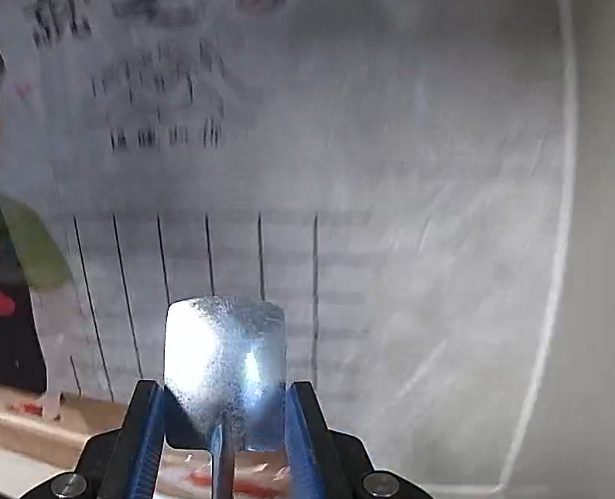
Is the camera more than 6.9 inches away from pixel (363, 144)? Write 1 for yes and 0 for no. 1
i need the depth for pixel (494, 242)
Report lengths in inches. Just the number. 12.7
How much distance lies between pixel (360, 350) and pixel (363, 144), point to point? Report lengths in inches. Just the number. 6.2
5.7 inches: is pixel (573, 479) farther than that from the camera? Write 1 for yes and 0 for no. 1
Give me the difference in range between pixel (220, 181) and pixel (213, 366), the first being farther. Report lengths in inches. Just the number. 8.6
